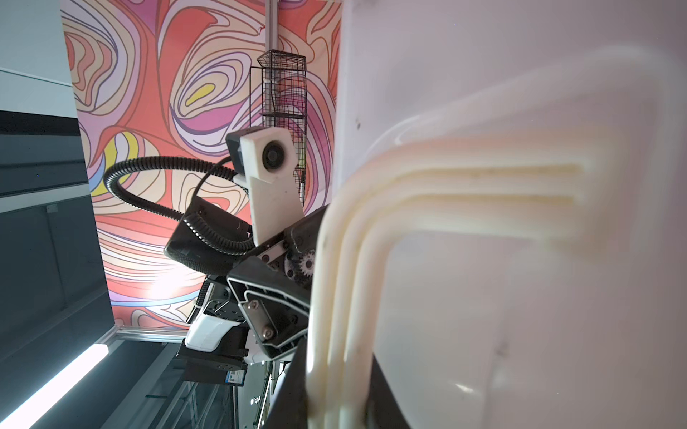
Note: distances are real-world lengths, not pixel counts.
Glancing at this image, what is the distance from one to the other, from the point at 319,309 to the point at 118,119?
94.1cm

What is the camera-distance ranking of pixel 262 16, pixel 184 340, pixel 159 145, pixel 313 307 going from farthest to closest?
1. pixel 159 145
2. pixel 262 16
3. pixel 184 340
4. pixel 313 307

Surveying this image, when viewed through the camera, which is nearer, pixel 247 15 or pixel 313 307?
pixel 313 307

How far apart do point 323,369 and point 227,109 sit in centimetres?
77.2

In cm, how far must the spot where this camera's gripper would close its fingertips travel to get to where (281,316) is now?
7.6

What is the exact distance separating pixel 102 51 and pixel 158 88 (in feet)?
0.553

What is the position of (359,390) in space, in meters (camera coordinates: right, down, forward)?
(0.008, 0.045, 0.066)

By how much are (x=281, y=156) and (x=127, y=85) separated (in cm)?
80.8

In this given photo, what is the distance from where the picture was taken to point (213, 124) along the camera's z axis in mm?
713

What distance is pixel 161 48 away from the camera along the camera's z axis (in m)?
0.672

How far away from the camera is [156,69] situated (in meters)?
0.683

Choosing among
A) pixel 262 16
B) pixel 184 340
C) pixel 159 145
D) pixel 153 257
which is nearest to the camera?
pixel 184 340

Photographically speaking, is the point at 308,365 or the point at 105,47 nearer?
the point at 308,365

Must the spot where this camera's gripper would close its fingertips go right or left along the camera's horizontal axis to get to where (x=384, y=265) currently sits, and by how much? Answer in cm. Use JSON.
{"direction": "right", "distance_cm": 1.7}

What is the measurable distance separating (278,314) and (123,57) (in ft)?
2.913

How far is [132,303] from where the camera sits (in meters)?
0.843

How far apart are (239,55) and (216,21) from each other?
0.097 metres

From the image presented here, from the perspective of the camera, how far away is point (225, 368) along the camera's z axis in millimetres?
431

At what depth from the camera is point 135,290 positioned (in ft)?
2.727

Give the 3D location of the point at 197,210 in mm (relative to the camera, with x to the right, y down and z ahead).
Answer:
(-122, -3, 223)

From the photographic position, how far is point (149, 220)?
776 mm

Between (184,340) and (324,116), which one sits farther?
(324,116)

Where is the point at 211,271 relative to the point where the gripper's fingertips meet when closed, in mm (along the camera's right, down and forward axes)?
(-113, 2, 138)

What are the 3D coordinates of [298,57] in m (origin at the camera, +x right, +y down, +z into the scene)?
(-0.081, -0.384, 0.632)

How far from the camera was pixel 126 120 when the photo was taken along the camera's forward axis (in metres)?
0.713

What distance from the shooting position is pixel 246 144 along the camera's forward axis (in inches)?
6.50

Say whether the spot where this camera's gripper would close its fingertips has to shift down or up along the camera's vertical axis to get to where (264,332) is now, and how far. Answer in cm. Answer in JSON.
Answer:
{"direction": "down", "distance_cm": 2.3}
